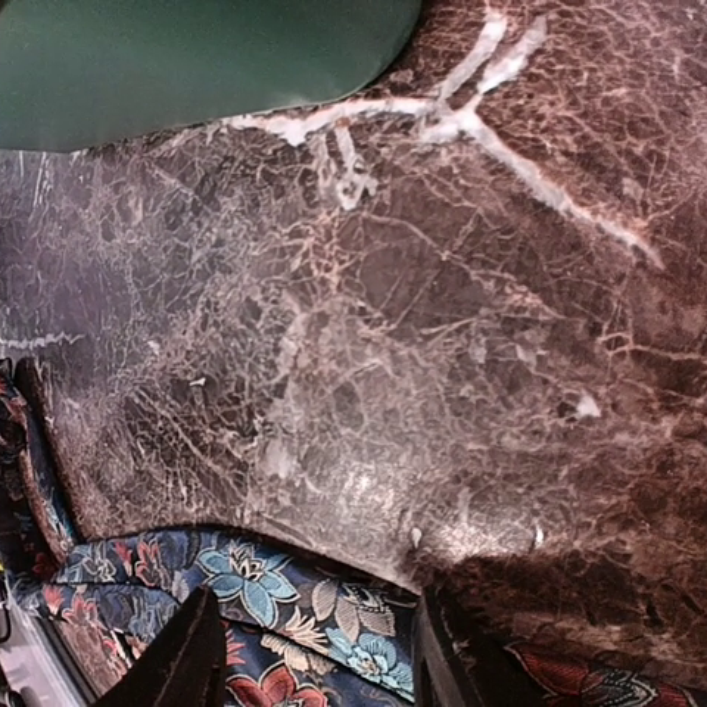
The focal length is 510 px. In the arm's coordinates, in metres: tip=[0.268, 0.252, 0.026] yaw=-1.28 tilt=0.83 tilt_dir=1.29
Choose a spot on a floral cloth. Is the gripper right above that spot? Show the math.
Floral cloth: pixel (320, 632)
Going straight down, the gripper lands at: (368, 583)
Gap right in the image ~ -0.013 m
Gap up in the image ~ -0.018 m
Image right, in the arm's axes = (cos(yaw), sin(yaw)) = (cos(-1.28), sin(-1.28)) = (0.287, -0.958)
Image up, in the arm's axes = (-sin(yaw), cos(yaw)) = (0.958, 0.287)
Move = gap right * image right + gap up * image up = -0.013 * (0.287, -0.958) + (-0.018) * (0.958, 0.287) = (-0.021, 0.007) m
Goal = tip + move = (0.268, 0.252) + (-0.021, 0.007) = (0.247, 0.259) m
Length of the move = sqrt((-0.021)**2 + 0.007**2) = 0.022 m
Lined up (within 0.02 m)? 0.022 >= 0.02, so no
